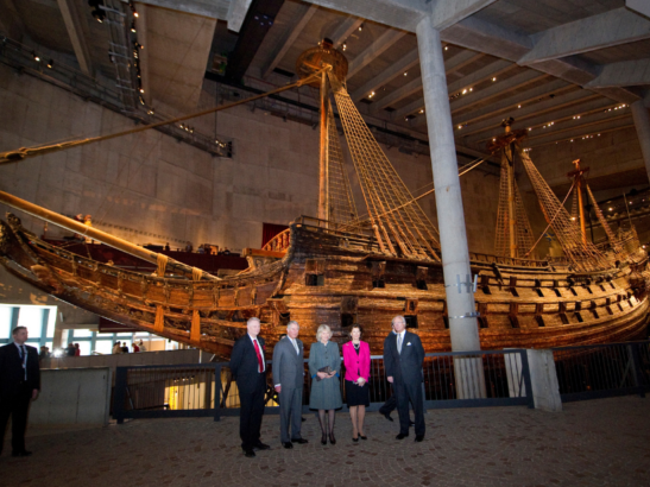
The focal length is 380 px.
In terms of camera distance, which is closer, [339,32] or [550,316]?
[550,316]

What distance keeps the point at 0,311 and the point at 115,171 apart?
17.4ft

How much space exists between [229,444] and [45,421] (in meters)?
2.60

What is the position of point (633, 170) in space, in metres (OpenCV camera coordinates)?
(16.69, -3.96, 20.85)

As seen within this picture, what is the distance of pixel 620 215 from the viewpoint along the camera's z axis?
23000mm

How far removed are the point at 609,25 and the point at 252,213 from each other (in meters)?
12.5

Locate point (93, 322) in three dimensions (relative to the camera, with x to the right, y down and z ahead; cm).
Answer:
(-667, 227, 1065)

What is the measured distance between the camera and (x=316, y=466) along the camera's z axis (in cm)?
286

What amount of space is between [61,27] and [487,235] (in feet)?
76.2

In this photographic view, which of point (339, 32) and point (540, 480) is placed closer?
point (540, 480)

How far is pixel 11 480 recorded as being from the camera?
2697mm

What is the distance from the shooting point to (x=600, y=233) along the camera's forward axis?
2560 centimetres

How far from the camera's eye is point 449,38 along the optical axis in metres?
7.68

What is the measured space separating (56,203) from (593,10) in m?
14.3

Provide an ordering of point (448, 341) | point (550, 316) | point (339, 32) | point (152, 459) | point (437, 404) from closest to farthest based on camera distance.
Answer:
point (152, 459) → point (437, 404) → point (448, 341) → point (550, 316) → point (339, 32)

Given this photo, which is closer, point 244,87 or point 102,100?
point 102,100

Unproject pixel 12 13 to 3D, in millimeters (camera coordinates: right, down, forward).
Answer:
(-9000, -6617, 10589)

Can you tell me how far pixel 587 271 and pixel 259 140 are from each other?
13.3 meters

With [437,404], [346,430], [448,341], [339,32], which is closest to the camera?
[346,430]

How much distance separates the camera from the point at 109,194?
12.3 meters

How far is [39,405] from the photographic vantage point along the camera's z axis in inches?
173

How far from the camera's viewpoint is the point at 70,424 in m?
4.32

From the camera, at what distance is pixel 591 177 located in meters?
22.2
